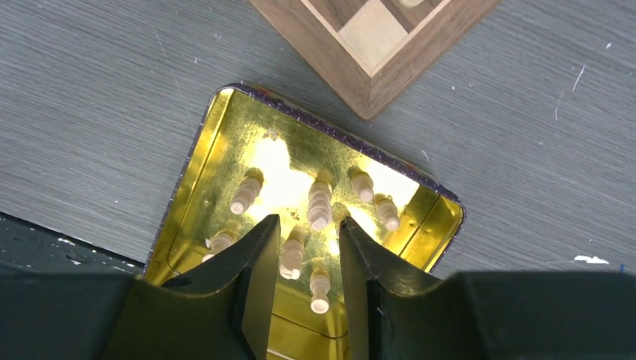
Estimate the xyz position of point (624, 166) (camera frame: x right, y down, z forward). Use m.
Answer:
(0.233, -0.013, 0.241)

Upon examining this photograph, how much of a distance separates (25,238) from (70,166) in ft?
0.27

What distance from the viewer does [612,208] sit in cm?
25.1

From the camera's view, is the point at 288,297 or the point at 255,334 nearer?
the point at 255,334

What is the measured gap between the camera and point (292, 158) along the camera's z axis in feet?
0.80

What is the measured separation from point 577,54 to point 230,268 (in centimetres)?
26.5

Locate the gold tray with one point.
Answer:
(196, 161)

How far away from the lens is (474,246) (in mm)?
265

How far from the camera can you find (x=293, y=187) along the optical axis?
249 mm

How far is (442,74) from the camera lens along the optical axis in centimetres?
22.5

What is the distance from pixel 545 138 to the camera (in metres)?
0.24

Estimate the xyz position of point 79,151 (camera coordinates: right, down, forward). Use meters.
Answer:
(-0.181, -0.025, 0.248)

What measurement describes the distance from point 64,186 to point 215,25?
0.579ft

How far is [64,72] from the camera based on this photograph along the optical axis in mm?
230

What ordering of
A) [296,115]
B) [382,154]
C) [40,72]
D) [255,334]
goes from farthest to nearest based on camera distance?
[40,72], [382,154], [296,115], [255,334]

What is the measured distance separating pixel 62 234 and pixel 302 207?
8.07 inches

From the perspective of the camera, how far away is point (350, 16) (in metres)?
0.19

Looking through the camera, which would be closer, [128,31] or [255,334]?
[255,334]
